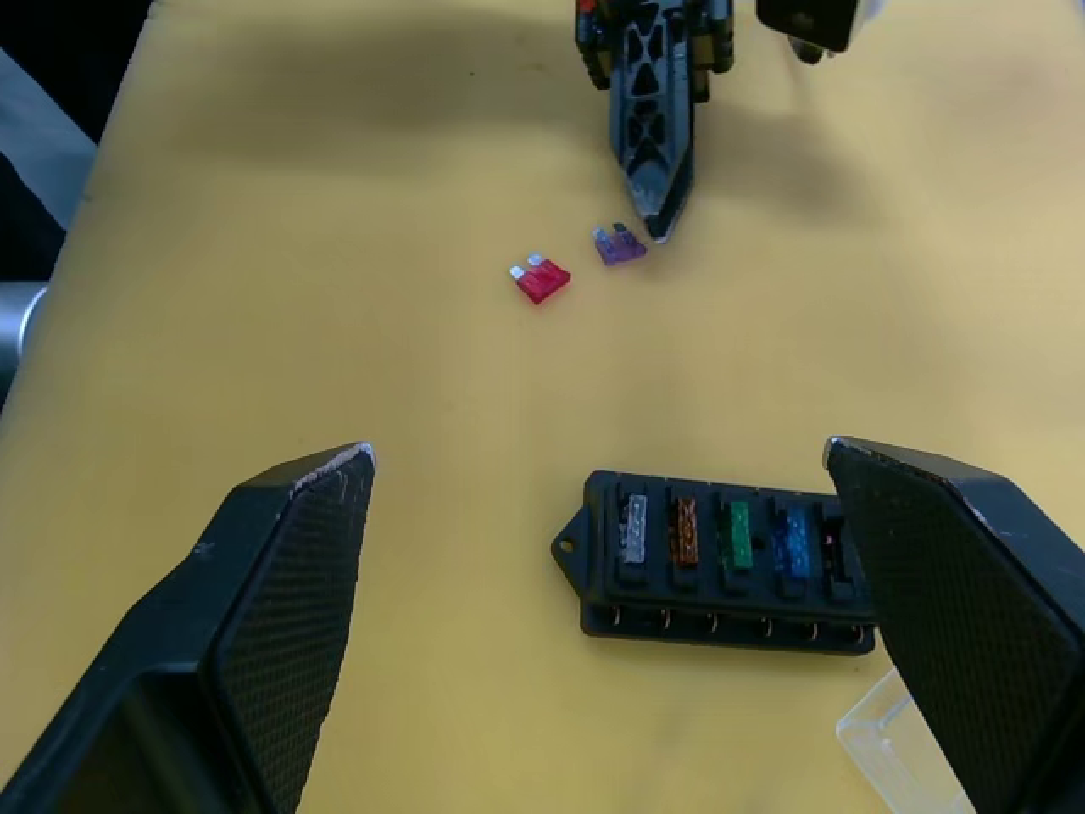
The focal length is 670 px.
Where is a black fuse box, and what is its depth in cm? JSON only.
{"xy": [665, 558], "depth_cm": 19.3}
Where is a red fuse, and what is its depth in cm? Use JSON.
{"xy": [548, 275], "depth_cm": 25.8}
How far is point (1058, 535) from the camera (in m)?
0.07
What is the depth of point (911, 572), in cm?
8.2
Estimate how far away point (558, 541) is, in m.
0.21
